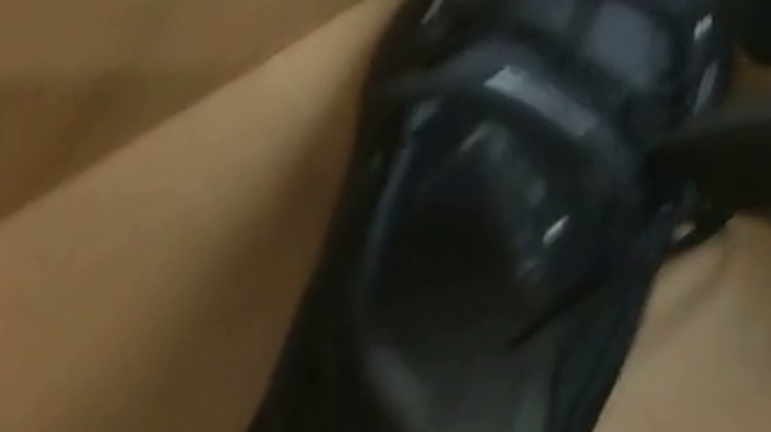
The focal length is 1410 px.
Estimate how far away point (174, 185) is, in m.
0.425
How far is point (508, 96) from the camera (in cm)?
35.7
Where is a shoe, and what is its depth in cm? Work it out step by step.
Pixel: (505, 225)
Opposite edges: (344, 191), (649, 295)
Size in pixels = sqrt((649 - 344)^2 + (295 - 191)^2) = 322 px
Real size: about 8.6 cm
Distance from the camera = focal length * real size / size in pixels = 1410 * 8.6 / 322 = 37.7 cm
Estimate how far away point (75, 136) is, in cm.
40.2
